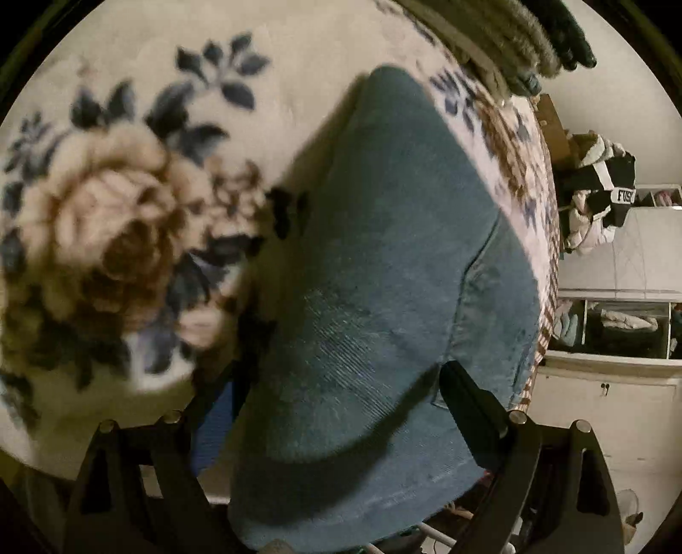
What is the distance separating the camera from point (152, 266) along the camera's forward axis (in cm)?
9.9

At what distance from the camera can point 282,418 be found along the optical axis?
0.088 meters

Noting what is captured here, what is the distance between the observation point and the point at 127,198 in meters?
0.083

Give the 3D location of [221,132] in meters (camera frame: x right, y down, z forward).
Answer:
(-0.059, -0.077, 0.102)

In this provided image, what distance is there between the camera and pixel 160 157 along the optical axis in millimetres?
89

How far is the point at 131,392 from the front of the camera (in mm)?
91

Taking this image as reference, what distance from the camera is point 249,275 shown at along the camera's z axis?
129 mm

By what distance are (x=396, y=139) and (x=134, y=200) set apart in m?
0.125

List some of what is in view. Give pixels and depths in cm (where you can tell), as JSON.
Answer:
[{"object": "cream blanket", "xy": [106, 106]}, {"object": "white dresser", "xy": [617, 383]}, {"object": "blue jeans", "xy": [383, 264], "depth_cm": 10.0}]

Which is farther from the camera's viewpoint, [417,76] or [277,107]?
[417,76]

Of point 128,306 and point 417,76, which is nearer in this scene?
point 128,306

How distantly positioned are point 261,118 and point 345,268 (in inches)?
3.64

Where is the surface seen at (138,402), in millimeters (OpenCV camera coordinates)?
(-103, 58, 93)

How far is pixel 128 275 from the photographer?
0.091 meters

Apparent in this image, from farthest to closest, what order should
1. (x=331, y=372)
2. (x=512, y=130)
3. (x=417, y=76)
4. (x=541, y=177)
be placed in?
(x=541, y=177)
(x=512, y=130)
(x=417, y=76)
(x=331, y=372)

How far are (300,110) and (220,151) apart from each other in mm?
52

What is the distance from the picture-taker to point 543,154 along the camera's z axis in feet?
1.348

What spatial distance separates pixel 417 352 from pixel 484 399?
3.7 cm
